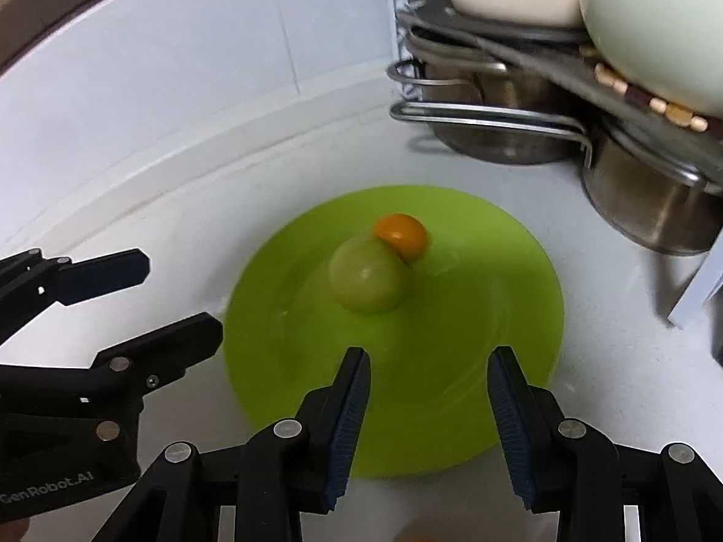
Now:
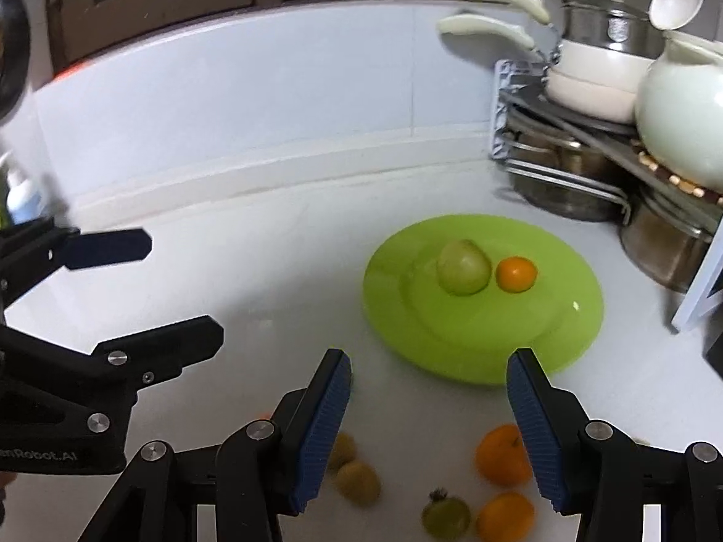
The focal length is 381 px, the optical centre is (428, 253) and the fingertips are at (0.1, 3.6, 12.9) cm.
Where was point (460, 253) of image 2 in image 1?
[359, 265]
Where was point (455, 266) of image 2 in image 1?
[353, 284]
